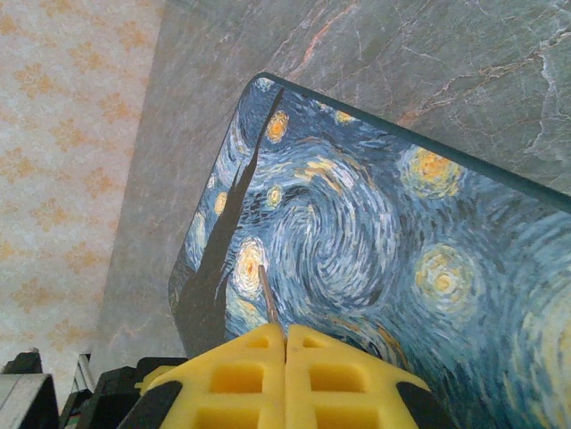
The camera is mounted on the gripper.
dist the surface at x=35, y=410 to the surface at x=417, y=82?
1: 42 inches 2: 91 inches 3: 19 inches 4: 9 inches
4: 9 inches
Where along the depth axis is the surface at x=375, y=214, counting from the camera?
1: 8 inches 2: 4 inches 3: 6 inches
2: 4 inches
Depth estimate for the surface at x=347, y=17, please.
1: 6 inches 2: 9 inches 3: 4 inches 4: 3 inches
2: 9 inches
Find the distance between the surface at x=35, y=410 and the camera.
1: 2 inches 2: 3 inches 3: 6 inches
3: 6 inches
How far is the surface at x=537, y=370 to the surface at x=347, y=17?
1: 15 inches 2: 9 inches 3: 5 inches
2: 9 inches
